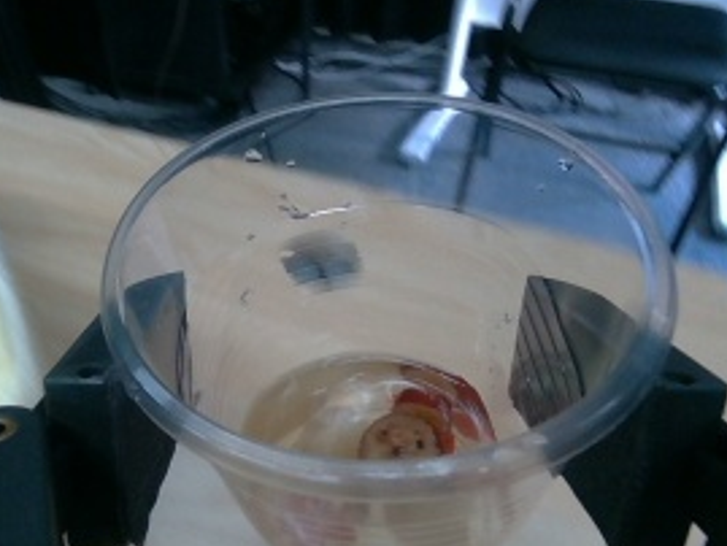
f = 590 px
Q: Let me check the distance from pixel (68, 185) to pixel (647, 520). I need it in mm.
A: 430
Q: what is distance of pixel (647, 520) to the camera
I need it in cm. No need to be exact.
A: 8
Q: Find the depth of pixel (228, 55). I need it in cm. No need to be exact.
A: 159
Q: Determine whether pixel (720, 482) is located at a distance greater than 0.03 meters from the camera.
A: yep
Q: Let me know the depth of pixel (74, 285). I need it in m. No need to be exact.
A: 0.34
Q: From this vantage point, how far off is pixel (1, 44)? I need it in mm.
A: 1304
